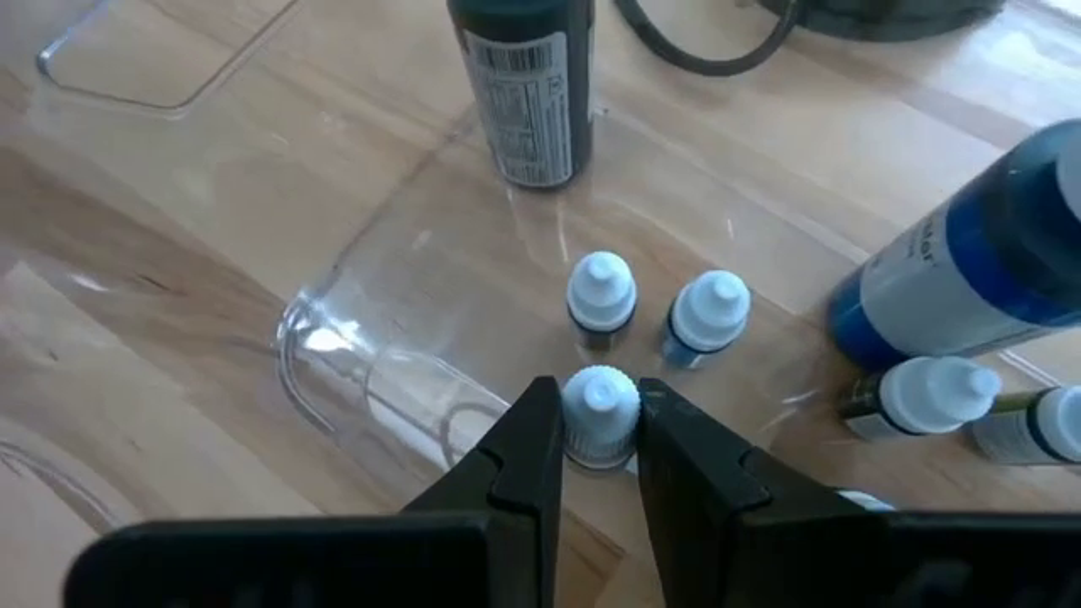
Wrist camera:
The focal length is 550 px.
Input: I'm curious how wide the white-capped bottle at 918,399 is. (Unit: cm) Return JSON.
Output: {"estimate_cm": 1.8}
